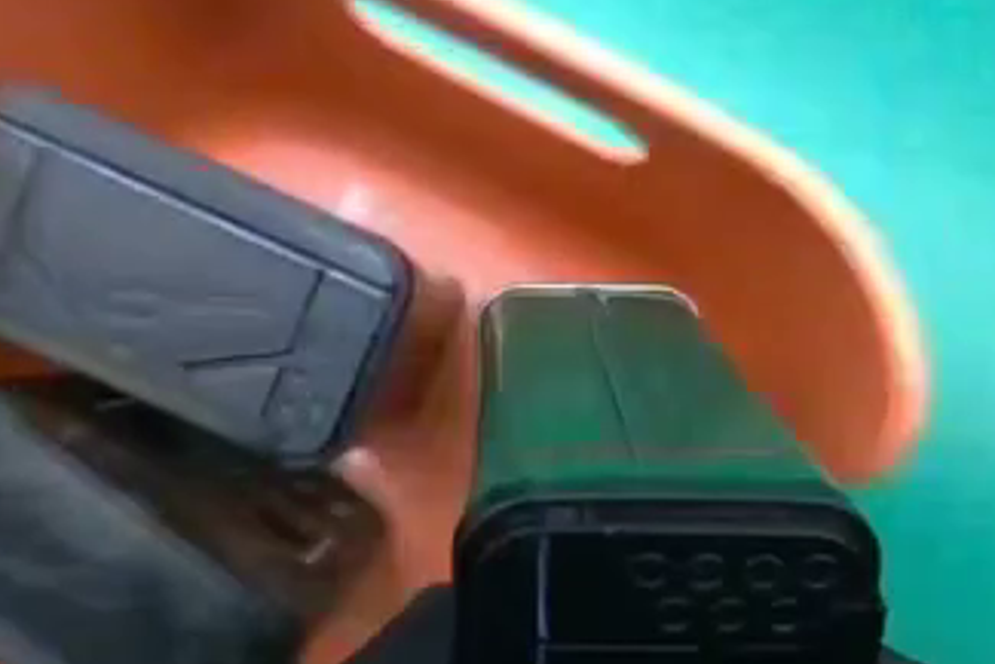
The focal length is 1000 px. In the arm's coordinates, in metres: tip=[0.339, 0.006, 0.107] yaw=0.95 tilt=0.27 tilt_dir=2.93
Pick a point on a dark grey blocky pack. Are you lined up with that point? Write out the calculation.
Dark grey blocky pack: pixel (653, 484)
Where the gripper would land: (605, 626)
Gap right in the picture ≈ 0.004 m
Gap up in the picture ≈ 0.020 m
Picture right, in the arm's axes = (cos(yaw), sin(yaw)) = (cos(0.95), sin(0.95)) = (0.582, 0.813)
Picture up, in the arm's axes = (-sin(yaw), cos(yaw)) = (-0.813, 0.582)
Move = gap right × picture right + gap up × picture up = 0.004 × (0.582, 0.813) + 0.020 × (-0.813, 0.582) = (-0.014, 0.015) m
Goal = tip + move = (0.339, 0.006) + (-0.014, 0.015) = (0.325, 0.021) m
Length of the move = √((-0.014)² + 0.015²) = 0.021 m
Lined up (within 0.02 m)? 0.021 ≥ 0.02, so no
